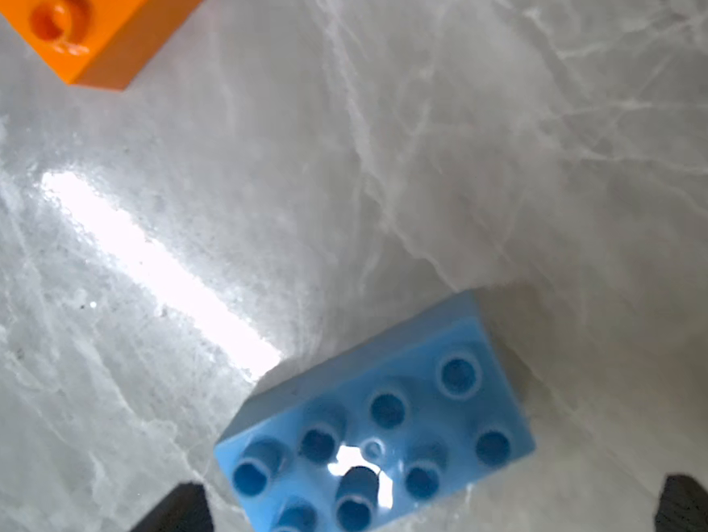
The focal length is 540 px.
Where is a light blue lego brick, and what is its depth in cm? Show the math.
Location: (369, 437)
Edges: (239, 500), (502, 370)
Apparent size = √((502 - 239)² + (500 - 370)²) = 293 px
Physical size ≈ 6.1 cm
Depth = focal length × physical size / apparent size = 540 × 6.1 / 293 = 11.2 cm
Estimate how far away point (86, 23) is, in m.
0.108
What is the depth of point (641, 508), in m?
0.138
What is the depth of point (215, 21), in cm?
12.5
